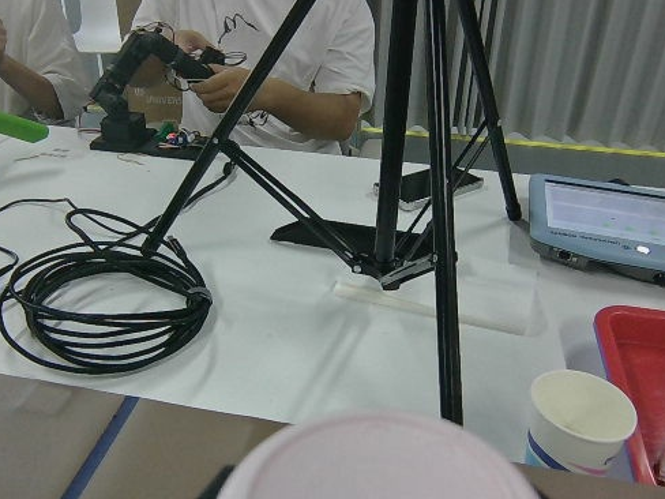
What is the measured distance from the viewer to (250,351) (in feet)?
2.03

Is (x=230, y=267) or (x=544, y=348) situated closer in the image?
(x=544, y=348)

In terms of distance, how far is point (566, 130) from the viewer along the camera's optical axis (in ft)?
10.75

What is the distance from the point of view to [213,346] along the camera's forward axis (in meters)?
0.62

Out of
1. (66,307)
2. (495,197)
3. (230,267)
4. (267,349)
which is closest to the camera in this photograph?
(267,349)

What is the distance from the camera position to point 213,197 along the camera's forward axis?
36.03 inches

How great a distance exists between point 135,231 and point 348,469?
2.426 ft

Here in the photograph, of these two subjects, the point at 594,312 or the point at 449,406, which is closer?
the point at 449,406

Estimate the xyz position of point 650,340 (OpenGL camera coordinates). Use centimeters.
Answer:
(31.4, -9.0, -63.2)

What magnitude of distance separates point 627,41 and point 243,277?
9.485 ft

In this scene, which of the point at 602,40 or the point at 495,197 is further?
the point at 602,40

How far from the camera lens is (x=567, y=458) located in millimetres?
439

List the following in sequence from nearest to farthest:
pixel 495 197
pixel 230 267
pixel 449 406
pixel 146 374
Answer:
pixel 449 406
pixel 146 374
pixel 230 267
pixel 495 197

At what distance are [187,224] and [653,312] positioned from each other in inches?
22.06

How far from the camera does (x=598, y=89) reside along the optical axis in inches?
123.60

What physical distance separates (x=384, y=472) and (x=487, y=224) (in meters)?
0.78

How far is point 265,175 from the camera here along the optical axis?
0.68 meters

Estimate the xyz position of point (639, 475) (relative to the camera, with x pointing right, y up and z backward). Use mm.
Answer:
(222, -163, -461)

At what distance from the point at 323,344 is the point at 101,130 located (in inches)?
25.26

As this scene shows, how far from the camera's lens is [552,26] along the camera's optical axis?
3038mm

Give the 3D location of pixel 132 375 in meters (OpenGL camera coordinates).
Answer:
(-0.185, -0.117, -0.580)

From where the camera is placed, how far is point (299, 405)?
55.6 centimetres

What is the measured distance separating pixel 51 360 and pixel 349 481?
1.799 feet
